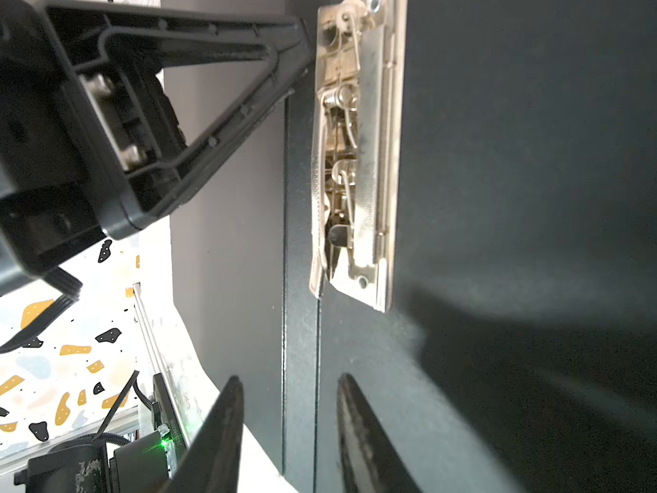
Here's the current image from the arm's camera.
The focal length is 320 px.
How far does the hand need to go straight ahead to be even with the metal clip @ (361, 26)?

4.7 cm

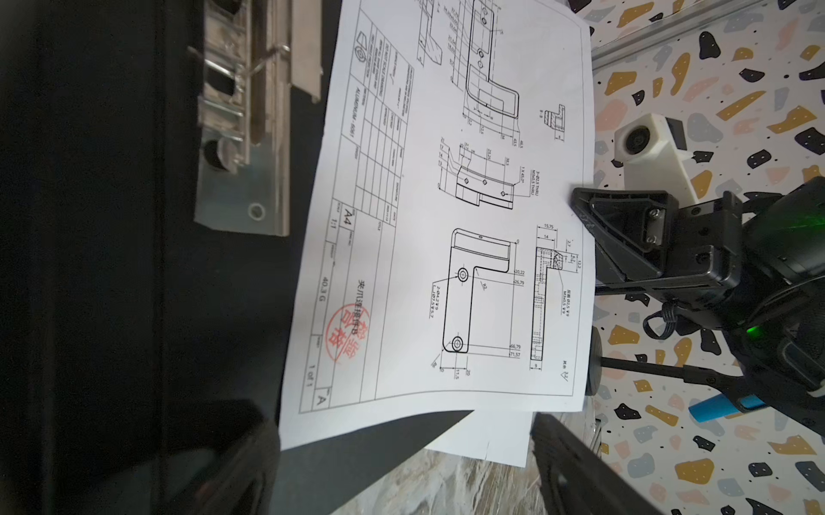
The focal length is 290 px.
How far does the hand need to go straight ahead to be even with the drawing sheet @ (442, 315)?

7.6 cm

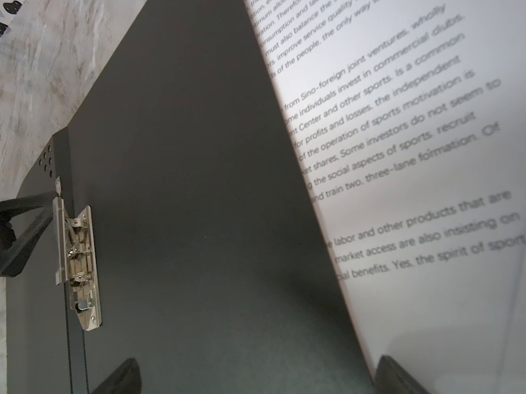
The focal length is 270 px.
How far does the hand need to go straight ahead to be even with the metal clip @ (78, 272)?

13.1 cm

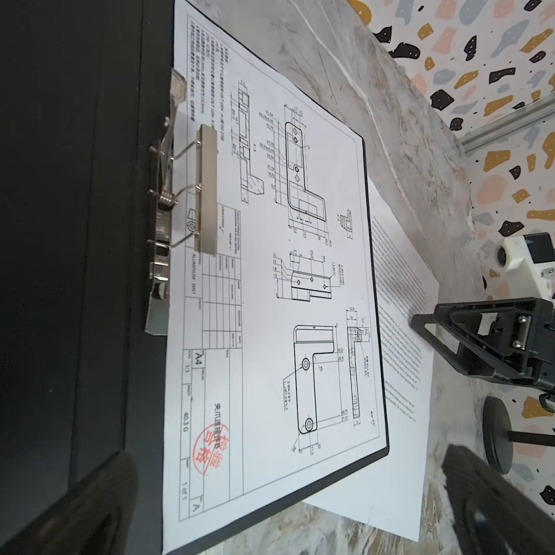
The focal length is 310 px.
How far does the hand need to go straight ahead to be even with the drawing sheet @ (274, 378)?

10.0 cm

